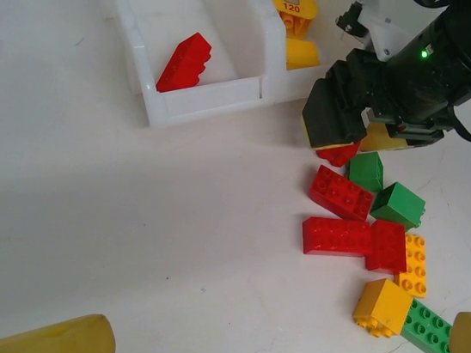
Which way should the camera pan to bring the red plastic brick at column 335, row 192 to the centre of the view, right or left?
right
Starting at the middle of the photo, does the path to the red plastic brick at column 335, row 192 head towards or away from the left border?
away from
